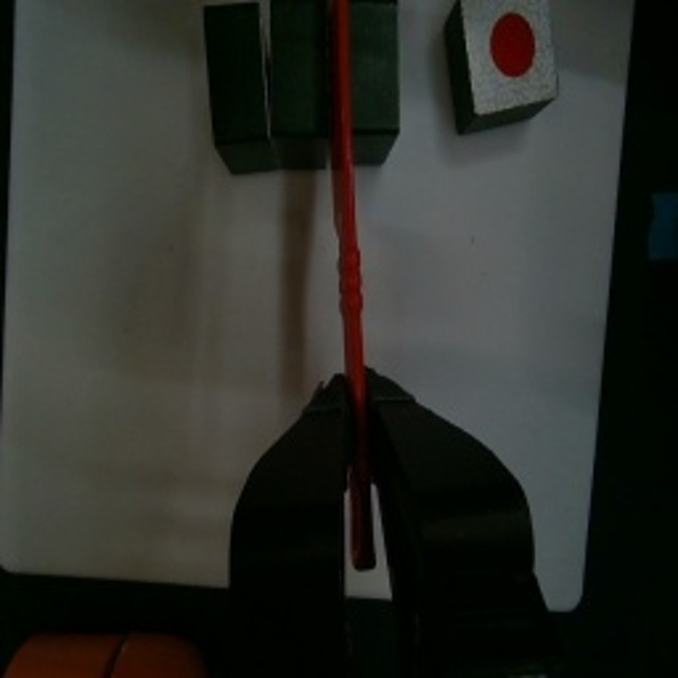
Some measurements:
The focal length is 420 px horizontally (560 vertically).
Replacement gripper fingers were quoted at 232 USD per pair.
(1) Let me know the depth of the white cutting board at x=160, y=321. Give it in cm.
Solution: 18
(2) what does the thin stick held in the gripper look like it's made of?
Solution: Plastic, by the look of it
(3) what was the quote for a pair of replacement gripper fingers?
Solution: 232 USD
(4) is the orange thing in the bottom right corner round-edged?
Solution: The orange thing is in the bottom left corner, not the bottom right, and its edges do look rounded.
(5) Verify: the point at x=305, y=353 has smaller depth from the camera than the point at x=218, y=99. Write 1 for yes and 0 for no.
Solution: 0
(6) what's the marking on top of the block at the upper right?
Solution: It has a solid red dot on a pale, speckled face.
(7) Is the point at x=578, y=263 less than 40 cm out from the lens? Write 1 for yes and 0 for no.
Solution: 1
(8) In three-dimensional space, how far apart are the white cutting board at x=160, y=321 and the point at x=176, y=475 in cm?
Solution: 5
